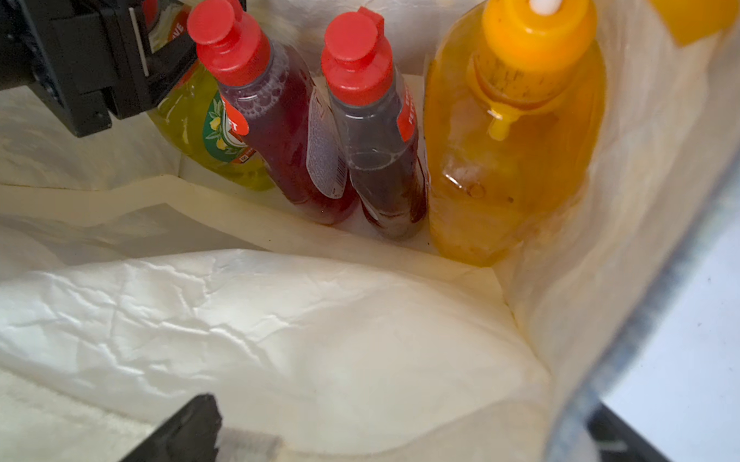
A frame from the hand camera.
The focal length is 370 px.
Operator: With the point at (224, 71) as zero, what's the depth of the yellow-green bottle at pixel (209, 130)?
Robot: 0.104 m
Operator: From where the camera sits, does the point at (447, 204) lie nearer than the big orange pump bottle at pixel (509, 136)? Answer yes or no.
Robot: No
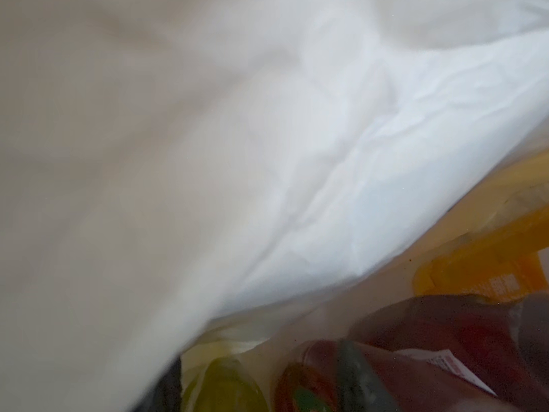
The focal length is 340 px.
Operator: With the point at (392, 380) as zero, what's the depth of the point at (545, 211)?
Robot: 0.046 m
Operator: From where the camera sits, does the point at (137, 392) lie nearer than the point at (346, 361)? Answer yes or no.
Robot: No
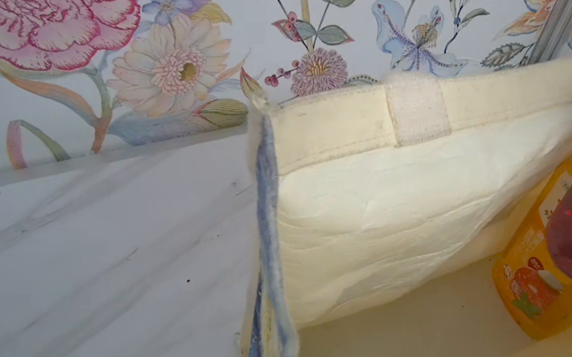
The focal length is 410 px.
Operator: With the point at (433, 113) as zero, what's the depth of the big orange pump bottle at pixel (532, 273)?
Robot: 0.148 m
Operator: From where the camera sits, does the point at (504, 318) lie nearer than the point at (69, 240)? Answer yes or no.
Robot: Yes
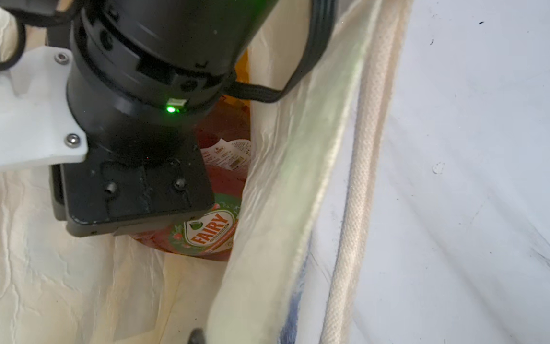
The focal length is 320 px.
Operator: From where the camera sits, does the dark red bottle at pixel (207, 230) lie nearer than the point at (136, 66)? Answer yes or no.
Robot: No
